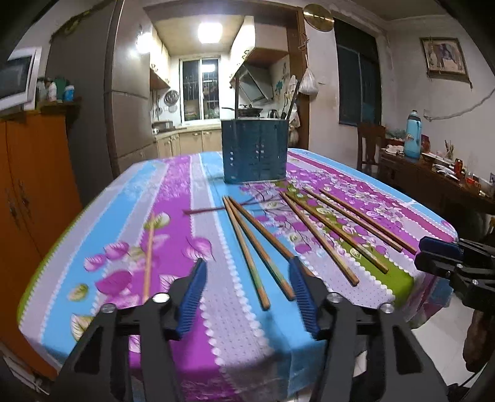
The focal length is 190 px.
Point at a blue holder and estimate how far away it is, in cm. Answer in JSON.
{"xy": [255, 151], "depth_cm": 38.9}
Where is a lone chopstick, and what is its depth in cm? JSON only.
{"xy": [149, 247], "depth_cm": 22.0}
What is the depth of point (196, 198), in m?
0.352
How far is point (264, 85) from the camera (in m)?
2.068
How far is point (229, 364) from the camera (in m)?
0.102
